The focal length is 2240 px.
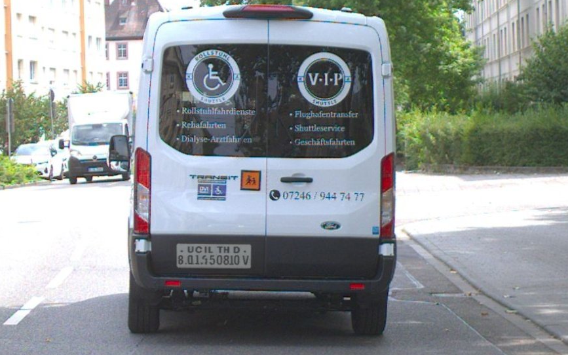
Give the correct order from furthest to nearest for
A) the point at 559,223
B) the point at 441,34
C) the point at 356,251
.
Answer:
1. the point at 441,34
2. the point at 559,223
3. the point at 356,251

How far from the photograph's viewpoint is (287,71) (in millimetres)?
15982

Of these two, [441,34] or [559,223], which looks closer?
[559,223]

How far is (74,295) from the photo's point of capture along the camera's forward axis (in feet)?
67.4

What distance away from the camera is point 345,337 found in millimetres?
17159

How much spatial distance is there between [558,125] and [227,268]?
128ft

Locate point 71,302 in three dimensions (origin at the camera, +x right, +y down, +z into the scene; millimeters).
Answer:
(-1922, 1121, 20221)

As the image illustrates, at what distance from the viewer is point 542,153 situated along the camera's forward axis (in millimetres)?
55240

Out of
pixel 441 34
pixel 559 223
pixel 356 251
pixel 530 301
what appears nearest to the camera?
pixel 356 251

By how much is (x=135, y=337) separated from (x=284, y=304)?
115 centimetres

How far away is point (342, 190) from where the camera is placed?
631 inches

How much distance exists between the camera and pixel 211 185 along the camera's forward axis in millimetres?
15964

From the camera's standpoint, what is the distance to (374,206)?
16019 mm

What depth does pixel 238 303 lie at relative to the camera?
16979mm

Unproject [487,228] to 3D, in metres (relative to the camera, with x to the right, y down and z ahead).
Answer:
(2.75, 0.69, 30.56)

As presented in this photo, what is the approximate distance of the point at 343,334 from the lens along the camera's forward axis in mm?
17210

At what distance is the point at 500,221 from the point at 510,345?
15200mm

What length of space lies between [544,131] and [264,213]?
3946 cm

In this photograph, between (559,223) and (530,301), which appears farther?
(559,223)

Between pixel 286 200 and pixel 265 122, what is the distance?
572mm

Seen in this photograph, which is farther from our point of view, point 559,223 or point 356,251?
point 559,223

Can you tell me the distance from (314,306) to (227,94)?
2000mm

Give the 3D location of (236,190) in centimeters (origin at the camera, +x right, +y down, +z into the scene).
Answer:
(-34, 9, 1593)
